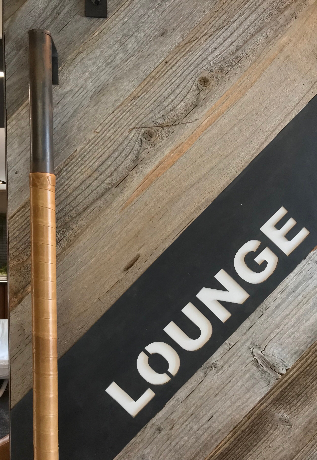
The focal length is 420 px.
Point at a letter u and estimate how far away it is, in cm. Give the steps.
Location: (184, 336)
Edges: (178, 344), (204, 315)
Apparent size = sqrt((204 - 178)^2 + (344 - 315)^2) = 39 px
Physical size ≈ 6.3 cm
Depth = focal length * physical size / apparent size = 420 * 6.3 / 39 = 67.8 cm
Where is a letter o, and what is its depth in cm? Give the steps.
Location: (165, 354)
Edges: (143, 378), (172, 348)
Apparent size = sqrt((172 - 143)^2 + (378 - 348)^2) = 42 px
Physical size ≈ 6.6 cm
Depth = focal length * physical size / apparent size = 420 * 6.6 / 42 = 66.0 cm
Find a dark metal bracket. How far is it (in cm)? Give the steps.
Location: (54, 64)
Edges: (52, 38), (55, 84)
Apparent size = sqrt((55 - 52)^2 + (84 - 38)^2) = 46 px
Physical size ≈ 7.2 cm
Depth = focal length * physical size / apparent size = 420 * 7.2 / 46 = 65.7 cm
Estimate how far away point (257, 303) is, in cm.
70.1
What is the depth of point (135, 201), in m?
0.69
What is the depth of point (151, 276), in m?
0.68
